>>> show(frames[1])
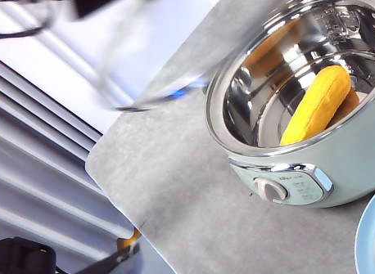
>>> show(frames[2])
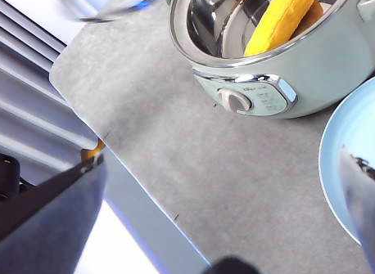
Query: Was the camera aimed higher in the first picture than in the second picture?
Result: Yes
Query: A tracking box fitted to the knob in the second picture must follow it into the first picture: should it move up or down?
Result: Down
